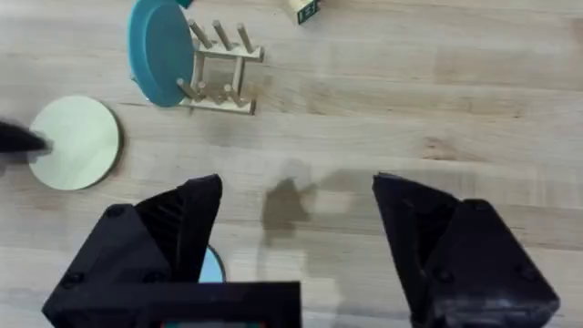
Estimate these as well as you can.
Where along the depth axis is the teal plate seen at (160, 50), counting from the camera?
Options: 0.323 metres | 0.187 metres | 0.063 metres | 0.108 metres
0.323 metres
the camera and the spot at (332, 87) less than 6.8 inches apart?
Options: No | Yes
No
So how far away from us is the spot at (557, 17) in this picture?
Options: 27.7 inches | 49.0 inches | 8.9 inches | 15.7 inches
15.7 inches
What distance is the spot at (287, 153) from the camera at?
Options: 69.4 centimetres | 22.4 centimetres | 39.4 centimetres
39.4 centimetres
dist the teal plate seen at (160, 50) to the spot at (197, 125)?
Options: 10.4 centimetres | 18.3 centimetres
10.4 centimetres
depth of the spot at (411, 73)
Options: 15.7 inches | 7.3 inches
15.7 inches
